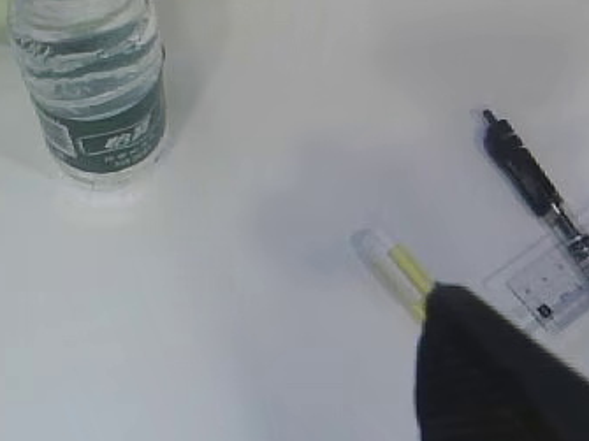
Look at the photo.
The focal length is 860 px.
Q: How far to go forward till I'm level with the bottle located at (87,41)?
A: About 8.0in
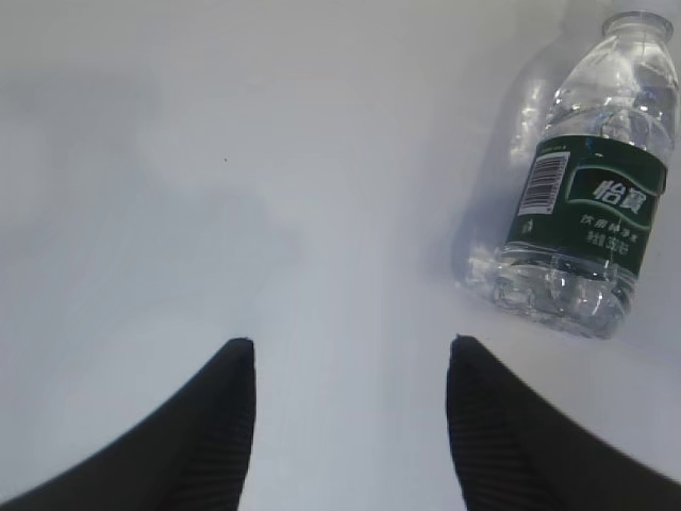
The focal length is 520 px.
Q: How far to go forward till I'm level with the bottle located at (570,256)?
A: About 4.4in
